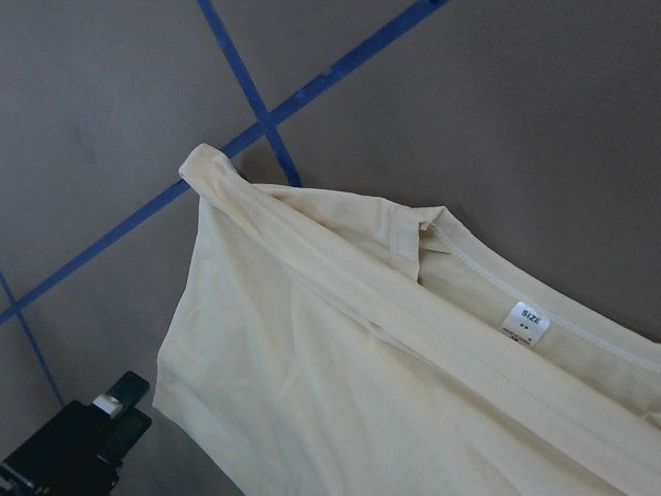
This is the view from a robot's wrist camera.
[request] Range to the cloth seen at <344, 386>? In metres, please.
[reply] In camera coordinates, the cloth seen at <344, 386> has a depth of 0.329 metres.
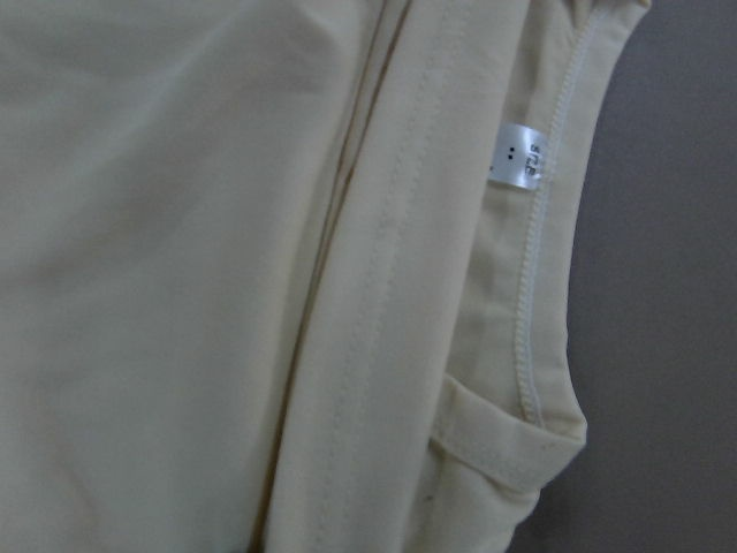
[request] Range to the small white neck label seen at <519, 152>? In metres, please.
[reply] In camera coordinates, the small white neck label seen at <519, 152> has a depth of 0.168 metres.
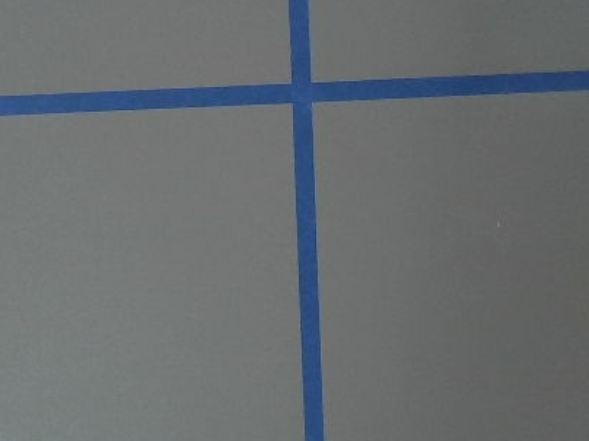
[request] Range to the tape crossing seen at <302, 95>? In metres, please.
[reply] In camera coordinates, the tape crossing seen at <302, 95> has a depth of 0.339 metres.
